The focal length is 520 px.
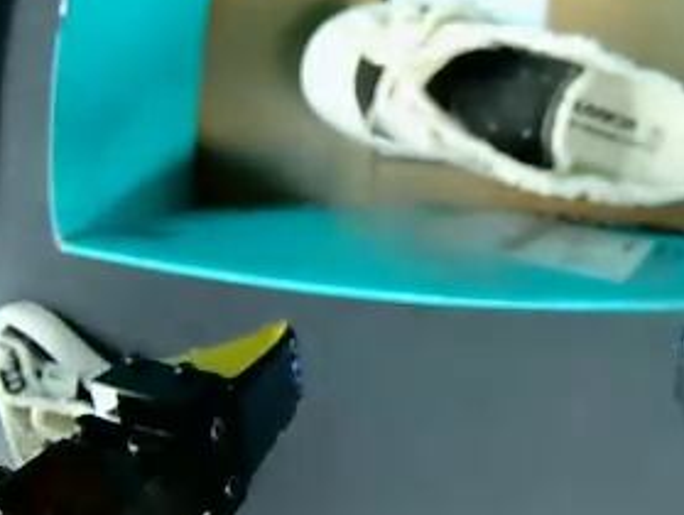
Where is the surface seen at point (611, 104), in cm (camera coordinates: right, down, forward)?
(15.3, -8.6, 25.9)

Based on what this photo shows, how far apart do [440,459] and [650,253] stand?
0.239 metres

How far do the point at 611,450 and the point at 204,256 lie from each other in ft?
1.064

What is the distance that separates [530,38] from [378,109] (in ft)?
0.310

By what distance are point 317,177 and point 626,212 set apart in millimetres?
212

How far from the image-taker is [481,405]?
1.205ft

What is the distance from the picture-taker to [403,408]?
384 millimetres

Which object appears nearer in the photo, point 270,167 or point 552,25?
point 552,25

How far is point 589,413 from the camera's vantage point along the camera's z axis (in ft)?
1.139

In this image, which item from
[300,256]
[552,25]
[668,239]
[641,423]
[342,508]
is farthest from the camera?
[342,508]

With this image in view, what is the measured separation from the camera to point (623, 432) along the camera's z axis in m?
0.344

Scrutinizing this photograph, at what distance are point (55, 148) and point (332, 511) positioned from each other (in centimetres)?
35.6

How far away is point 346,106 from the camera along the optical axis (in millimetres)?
295

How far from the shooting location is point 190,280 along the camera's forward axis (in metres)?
0.413

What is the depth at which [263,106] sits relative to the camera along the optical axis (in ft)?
1.181

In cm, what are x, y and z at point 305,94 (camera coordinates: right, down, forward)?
(-2.8, -11.0, 34.7)

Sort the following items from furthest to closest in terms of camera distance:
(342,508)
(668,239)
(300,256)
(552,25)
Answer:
(342,508)
(552,25)
(668,239)
(300,256)

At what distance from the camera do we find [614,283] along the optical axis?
194 mm

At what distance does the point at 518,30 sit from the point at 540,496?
353 mm

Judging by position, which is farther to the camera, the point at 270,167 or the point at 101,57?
the point at 270,167

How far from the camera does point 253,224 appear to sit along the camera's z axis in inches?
12.23

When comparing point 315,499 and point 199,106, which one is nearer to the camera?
point 199,106

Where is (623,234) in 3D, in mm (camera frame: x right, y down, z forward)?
(163, -10, 273)
